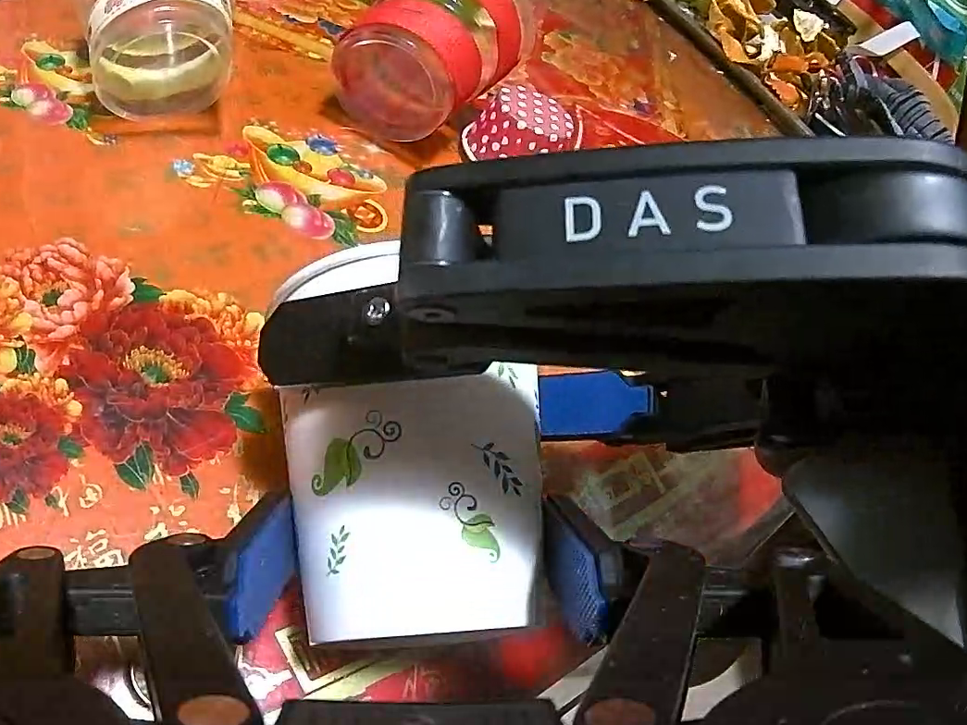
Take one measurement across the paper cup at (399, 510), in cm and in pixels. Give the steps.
Physical span ≈ 4.9 cm
Edges: (296, 522), (540, 495)
Span in pixels = √((540 - 296)² + (522 - 495)²) = 245 px
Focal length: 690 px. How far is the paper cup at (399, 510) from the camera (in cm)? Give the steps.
Distance = focal length × physical span / span in pixels = 690 × 4.9 / 245 = 13.8 cm
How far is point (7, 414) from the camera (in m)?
0.161
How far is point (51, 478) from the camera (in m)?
0.157
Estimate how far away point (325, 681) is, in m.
0.154
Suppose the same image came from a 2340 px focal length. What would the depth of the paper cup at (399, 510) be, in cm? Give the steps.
Distance = focal length × physical span / span in pixels = 2340 × 4.9 / 245 = 46.8 cm
